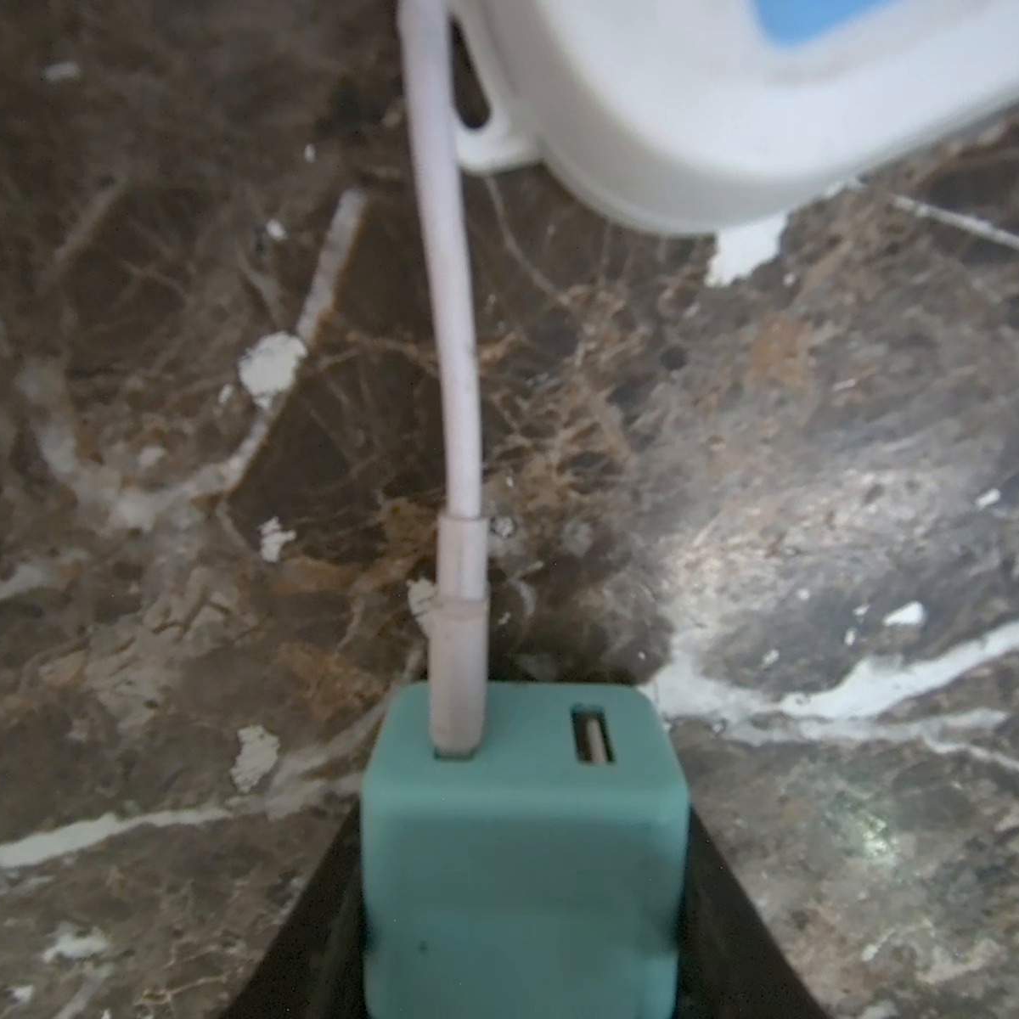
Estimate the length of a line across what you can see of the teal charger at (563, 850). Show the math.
Physical size ≈ 4.0 cm
Edges: (362, 850), (685, 850)
Size in the image = 685 - 362 = 323 px
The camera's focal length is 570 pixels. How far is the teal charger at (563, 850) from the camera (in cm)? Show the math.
Distance = focal length · physical size / size in the image = 570 · 4.0 / 323 = 7.1 cm
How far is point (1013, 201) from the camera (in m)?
0.072
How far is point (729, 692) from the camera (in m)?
0.091
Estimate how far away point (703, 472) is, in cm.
8.1
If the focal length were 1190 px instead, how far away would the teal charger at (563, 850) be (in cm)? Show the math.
Distance = focal length · physical size / size in the image = 1190 · 4.0 / 323 = 14.7 cm
